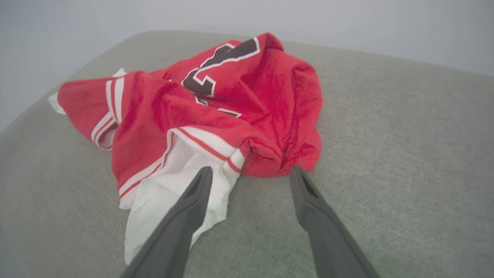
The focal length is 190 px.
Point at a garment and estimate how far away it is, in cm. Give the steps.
Position in the image: (227, 92)
Edge pixels: (111, 166), (317, 78)
Size in pixels = √((317 - 111)² + (166 - 78)²) = 224 px
Actual size ≈ 21.1 cm
Distance = focal length × actual size / size in pixels = 190 × 21.1 / 224 = 17.9 cm
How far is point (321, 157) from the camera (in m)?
0.184
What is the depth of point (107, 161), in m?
0.234
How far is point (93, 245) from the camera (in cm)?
18.4
